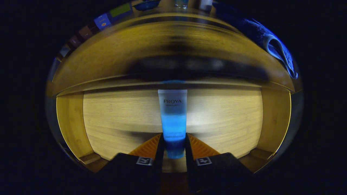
lens-to-tube at pixel <173, 119> distance: 10.8 centimetres
the tube at pixel <173, 119> width across: 3.2 centimetres
